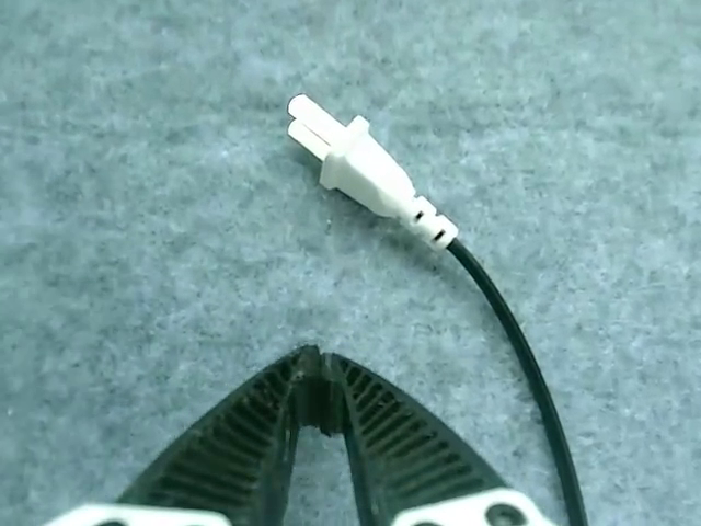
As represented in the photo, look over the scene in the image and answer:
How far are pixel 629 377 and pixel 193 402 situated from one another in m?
0.12

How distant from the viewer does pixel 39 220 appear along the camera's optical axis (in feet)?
0.43

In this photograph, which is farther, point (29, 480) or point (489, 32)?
point (489, 32)

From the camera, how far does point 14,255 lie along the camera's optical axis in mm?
129

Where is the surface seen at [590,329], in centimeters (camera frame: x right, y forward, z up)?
(6.3, 13.8, -1.8)

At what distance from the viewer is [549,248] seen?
141 mm

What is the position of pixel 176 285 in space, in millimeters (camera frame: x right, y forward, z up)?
(-49, 131, -6)

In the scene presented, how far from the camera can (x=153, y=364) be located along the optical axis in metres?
0.13

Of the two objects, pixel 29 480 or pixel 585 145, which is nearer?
pixel 29 480

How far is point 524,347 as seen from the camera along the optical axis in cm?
13.3

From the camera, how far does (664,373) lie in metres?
0.14

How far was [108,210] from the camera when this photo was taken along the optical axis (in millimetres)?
133

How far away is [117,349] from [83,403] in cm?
1.5

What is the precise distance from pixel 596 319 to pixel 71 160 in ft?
0.49

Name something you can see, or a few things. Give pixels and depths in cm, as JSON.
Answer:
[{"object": "loose two-prong plug", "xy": [366, 171], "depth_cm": 12.1}]

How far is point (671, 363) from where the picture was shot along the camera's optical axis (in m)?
0.14

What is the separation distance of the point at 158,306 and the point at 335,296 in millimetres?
47
